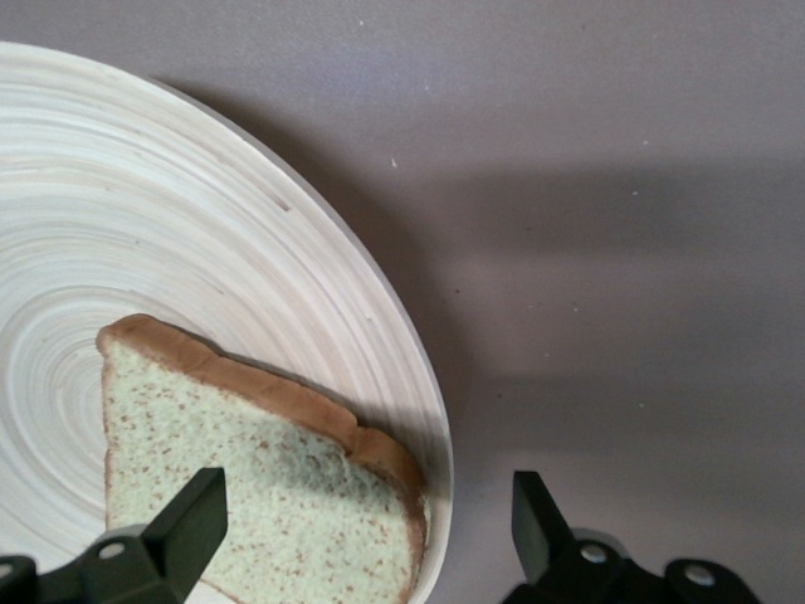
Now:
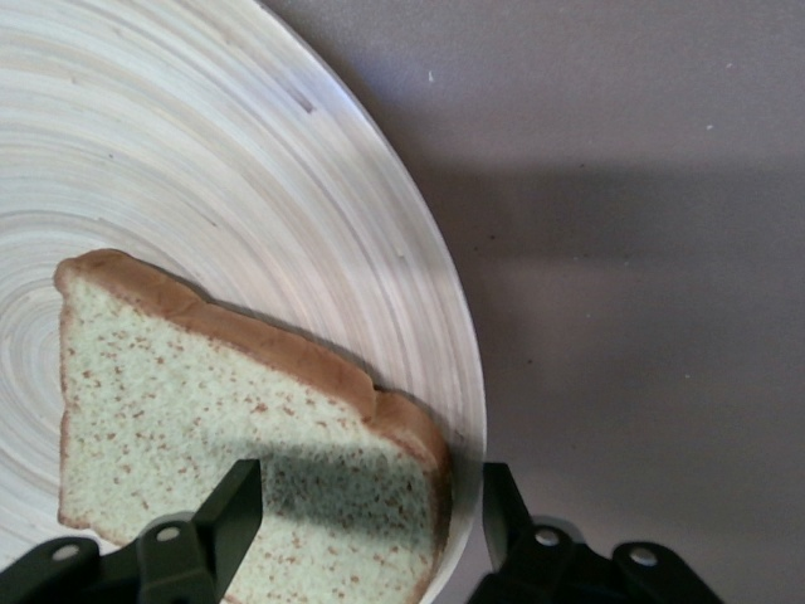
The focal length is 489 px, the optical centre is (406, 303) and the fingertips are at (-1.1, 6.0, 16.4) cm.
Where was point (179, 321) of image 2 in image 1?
[195, 375]
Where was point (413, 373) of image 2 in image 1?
[389, 411]
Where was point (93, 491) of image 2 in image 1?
[133, 515]
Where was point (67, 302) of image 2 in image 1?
[106, 361]
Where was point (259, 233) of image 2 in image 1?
[258, 299]
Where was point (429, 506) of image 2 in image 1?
[404, 525]
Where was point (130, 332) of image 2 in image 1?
[157, 384]
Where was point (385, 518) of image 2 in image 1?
[370, 536]
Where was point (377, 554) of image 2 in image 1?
[366, 566]
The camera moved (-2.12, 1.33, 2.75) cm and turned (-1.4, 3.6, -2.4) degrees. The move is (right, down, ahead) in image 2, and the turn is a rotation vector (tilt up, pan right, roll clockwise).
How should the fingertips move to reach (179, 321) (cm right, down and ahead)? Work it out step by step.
Match in image 1: (195, 375)
Lens distortion: small
Corrected for the turn = (195, 375) rotated by (1.4, -3.6, 2.4) degrees = (156, 355)
Shift in y = 355 − 321 = 34 px
Pixels from centre = 355 − 303 = 52 px
Depth = (focal length × move down − pixels from centre × move ahead) / shift = (489 × 1.33 − 52 × 2.75) / 34 = (650.37 − 143) / 34 = 507.37 / 34 = 14.9 cm
Right of the camera = (x − centre x) × depth / focal length = (179 − 406) × 14.9 / 489 = -6.9 cm
Down from the camera = (y − centre y) × depth / focal length = (321 − 303) × 14.9 / 489 = 0.5 cm
Offset = (right, down, depth) − fingertips = (-6.9, 0.5, 14.9) − (-1.1, 6.0, 16.4) = (-5.8, -5.5, -1.5) cm
Between the fingers? no
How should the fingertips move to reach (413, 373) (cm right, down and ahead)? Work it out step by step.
Match in image 1: (389, 411)
Lens distortion: small
Corrected for the turn = (389, 411) rotated by (1.4, -3.6, 2.4) degrees = (354, 398)
Shift in x = 354 − 413 = -59 px
Pixels from centre = 354 − 406 = -52 px
Depth = (focal length × move right − pixels from centre × move ahead) / shift = (489 × (-2.12) − (-52) × 2.75) / (-59) = (-1036.68 − (-143)) / (-59) = -893.68 / (-59) = 15.1 cm
Right of the camera = (x − centre x) × depth / focal length = (413 − 406) × 15.1 / 489 = 0.2 cm
Down from the camera = (y − centre y) × depth / focal length = (373 − 303) × 15.1 / 489 = 2.2 cm
Offset = (right, down, depth) − fingertips = (0.2, 2.2, 15.1) − (-1.1, 6.0, 16.4) = (1.3, -3.8, -1.3) cm
Between the fingers? no
